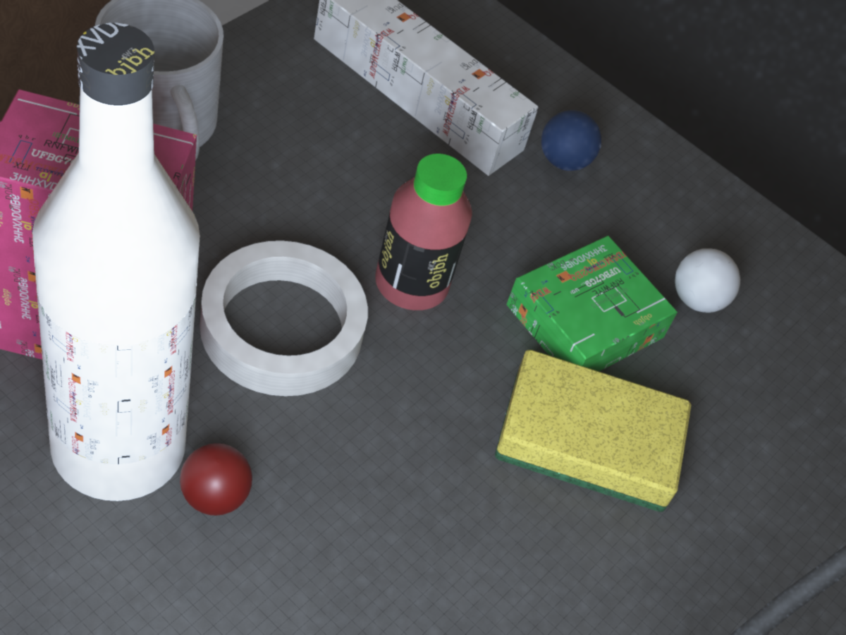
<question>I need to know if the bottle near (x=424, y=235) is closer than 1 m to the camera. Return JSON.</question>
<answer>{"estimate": true}</answer>
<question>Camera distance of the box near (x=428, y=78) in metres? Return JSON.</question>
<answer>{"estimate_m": 0.937}</answer>
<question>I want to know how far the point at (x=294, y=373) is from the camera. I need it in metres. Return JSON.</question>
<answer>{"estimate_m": 0.792}</answer>
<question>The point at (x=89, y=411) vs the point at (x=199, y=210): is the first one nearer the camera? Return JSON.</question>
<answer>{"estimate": true}</answer>
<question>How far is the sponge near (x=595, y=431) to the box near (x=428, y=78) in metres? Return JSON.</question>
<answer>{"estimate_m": 0.288}</answer>
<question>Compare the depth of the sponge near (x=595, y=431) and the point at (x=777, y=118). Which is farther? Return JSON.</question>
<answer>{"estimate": "point at (x=777, y=118)"}</answer>
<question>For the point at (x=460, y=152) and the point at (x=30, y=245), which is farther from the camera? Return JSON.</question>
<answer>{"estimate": "point at (x=460, y=152)"}</answer>
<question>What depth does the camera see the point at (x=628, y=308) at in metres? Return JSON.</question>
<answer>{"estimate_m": 0.860}</answer>
